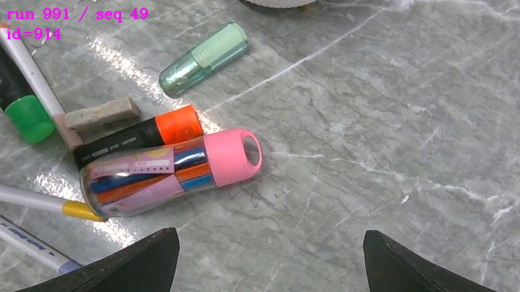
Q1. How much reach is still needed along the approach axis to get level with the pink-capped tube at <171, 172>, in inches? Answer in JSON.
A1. {"estimate_in": 3.9}

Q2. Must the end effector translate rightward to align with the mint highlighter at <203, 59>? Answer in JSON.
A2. {"estimate": false}

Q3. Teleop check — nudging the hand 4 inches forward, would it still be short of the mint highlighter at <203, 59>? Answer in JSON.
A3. {"estimate": true}

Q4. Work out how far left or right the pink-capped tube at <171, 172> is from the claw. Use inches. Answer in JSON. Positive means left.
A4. {"left_in": 3.0}

